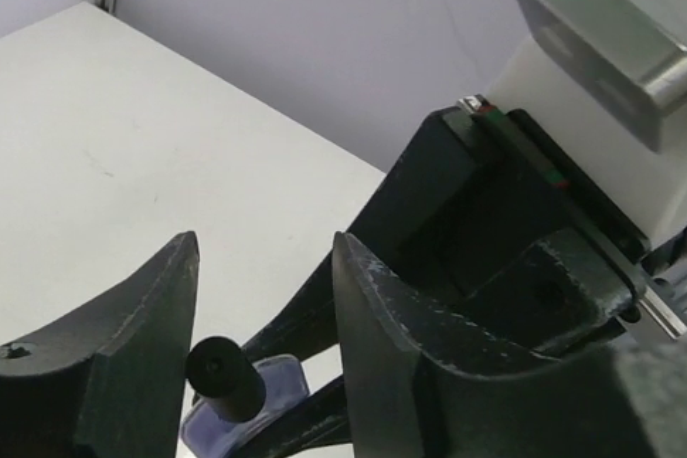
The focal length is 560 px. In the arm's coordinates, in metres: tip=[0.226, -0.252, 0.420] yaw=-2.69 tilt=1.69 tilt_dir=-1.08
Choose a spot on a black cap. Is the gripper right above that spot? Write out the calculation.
Black cap: pixel (221, 373)
Spot straight below the gripper: below the picture
Gap right in the picture ≈ -0.008 m
Gap up in the picture ≈ -0.032 m, after correcting for the viewing angle (in raw pixels, the point is above the landing spot)
Picture right, in the arm's axes = (cos(yaw), sin(yaw)) = (cos(-2.69), sin(-2.69)) = (-0.900, -0.436)
Picture up, in the arm's axes = (-sin(yaw), cos(yaw)) = (0.436, -0.900)
Move = gap right × picture right + gap up × picture up = -0.008 × (-0.900, -0.436) + (-0.032) × (0.436, -0.900) = (-0.007, 0.032) m
Goal = tip + move = (0.226, -0.252) + (-0.007, 0.032) = (0.219, -0.220) m
Length of the move = √((-0.007)² + 0.032²) = 0.033 m
Lined up (within 0.02 m)? 0.033 ≥ 0.02, so no
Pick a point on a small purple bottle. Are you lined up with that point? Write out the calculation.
Small purple bottle: pixel (244, 394)
Spot straight below the gripper: below the picture
Gap right in the picture ≈ 0.001 m
Gap up in the picture ≈ -0.033 m, after correcting for the viewing angle (in raw pixels, the point is above the landing spot)
Picture right, in the arm's axes = (cos(yaw), sin(yaw)) = (cos(-2.69), sin(-2.69)) = (-0.900, -0.436)
Picture up, in the arm's axes = (-sin(yaw), cos(yaw)) = (0.436, -0.900)
Move = gap right × picture right + gap up × picture up = 0.001 × (-0.900, -0.436) + (-0.033) × (0.436, -0.900) = (-0.015, 0.029) m
Goal = tip + move = (0.226, -0.252) + (-0.015, 0.029) = (0.211, -0.223) m
Length of the move = √((-0.015)² + 0.029²) = 0.033 m
Lined up (within 0.02 m)? 0.033 ≥ 0.02, so no
